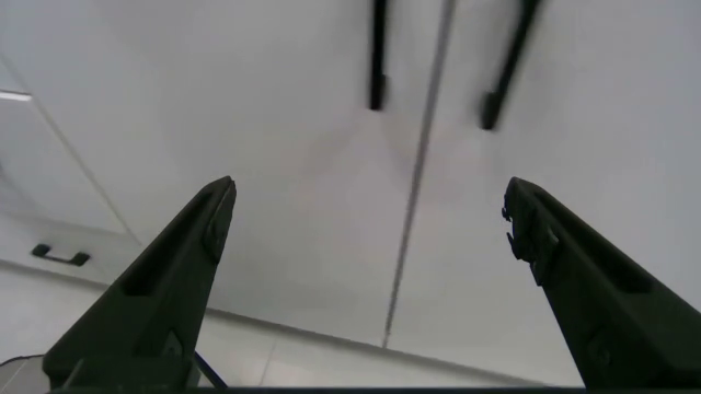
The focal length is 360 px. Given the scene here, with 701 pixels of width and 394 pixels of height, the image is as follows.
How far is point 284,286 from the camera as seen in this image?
51.5 cm

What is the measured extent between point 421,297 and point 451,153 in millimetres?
216

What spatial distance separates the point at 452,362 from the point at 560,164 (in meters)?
0.386

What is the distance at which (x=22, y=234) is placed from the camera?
614 mm

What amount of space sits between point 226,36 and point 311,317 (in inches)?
17.08

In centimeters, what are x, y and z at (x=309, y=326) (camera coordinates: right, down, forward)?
(-6.4, 21.4, 59.0)

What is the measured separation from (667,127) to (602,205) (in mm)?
74

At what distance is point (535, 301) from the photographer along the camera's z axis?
0.385m

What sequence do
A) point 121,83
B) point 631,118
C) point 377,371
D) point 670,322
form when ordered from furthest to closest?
1. point 377,371
2. point 121,83
3. point 631,118
4. point 670,322

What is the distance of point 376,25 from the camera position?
0.215 meters

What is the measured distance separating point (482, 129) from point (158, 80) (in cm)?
26.4

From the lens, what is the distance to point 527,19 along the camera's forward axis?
196 mm

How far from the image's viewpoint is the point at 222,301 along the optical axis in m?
0.617

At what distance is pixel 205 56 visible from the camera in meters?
0.272

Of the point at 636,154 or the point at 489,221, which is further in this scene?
the point at 489,221

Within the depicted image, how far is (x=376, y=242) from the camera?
0.384 metres

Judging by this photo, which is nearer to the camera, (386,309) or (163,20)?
(163,20)

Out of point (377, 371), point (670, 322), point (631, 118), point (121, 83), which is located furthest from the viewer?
point (377, 371)

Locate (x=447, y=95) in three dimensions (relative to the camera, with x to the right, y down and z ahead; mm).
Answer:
(69, -71, 249)

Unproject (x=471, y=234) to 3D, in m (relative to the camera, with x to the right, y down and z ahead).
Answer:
(0.116, 0.035, 0.336)

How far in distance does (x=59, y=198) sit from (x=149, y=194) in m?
0.166

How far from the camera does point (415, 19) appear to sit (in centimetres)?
21.9

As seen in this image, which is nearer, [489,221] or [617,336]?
[617,336]
